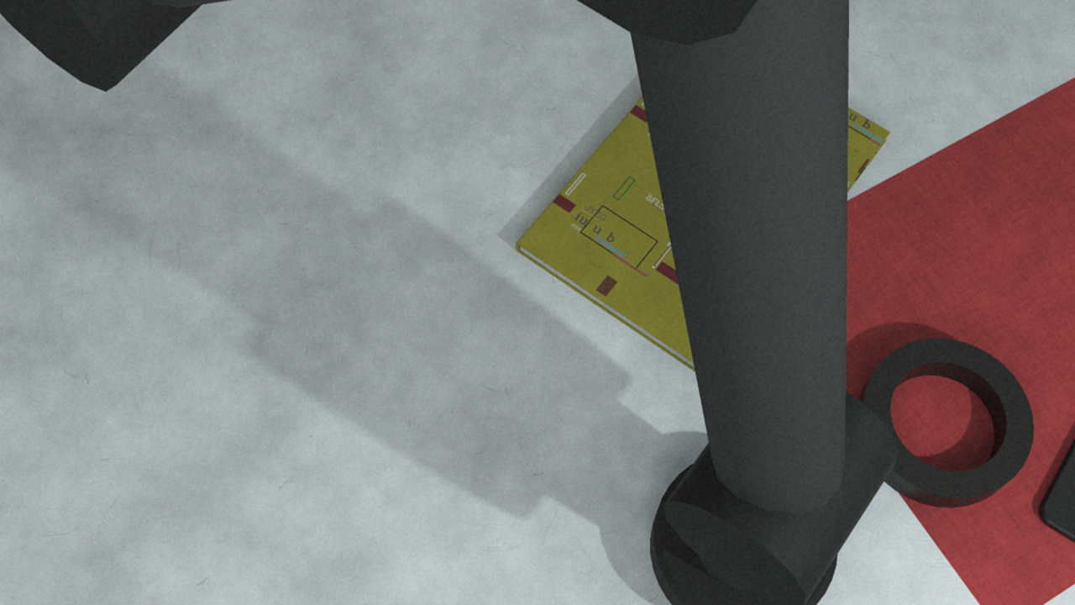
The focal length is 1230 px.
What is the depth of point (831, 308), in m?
0.481
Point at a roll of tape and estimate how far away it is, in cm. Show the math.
Location: (992, 393)
Endpoints: (924, 339), (975, 502)
Size in pixels = √((975 - 924)² + (502 - 339)²) = 171 px
True size ≈ 11.3 cm
Distance = focal length × true size / size in pixels = 1230 × 11.3 / 171 = 81.3 cm
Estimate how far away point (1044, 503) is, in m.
0.802
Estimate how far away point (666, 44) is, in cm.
35.8
